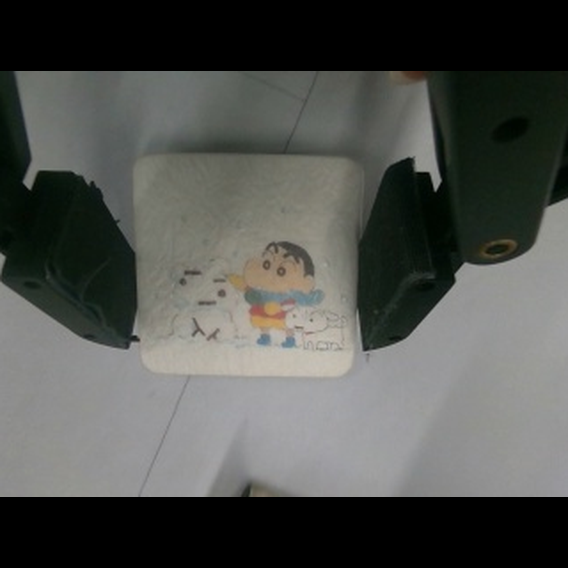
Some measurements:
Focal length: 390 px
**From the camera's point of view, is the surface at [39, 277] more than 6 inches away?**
no

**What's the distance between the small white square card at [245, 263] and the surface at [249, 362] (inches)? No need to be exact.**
approx. 1 inch

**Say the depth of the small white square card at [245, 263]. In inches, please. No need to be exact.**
approx. 3 inches

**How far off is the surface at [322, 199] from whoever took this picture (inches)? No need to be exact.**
approx. 3 inches

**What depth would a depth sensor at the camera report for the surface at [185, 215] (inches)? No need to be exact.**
approx. 3 inches

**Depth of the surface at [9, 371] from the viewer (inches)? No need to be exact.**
approx. 5 inches

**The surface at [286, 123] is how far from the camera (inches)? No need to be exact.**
approx. 4 inches

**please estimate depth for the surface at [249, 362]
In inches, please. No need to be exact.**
approx. 4 inches

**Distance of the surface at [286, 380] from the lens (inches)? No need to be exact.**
approx. 5 inches

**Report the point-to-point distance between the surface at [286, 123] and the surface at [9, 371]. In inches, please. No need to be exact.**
approx. 4 inches

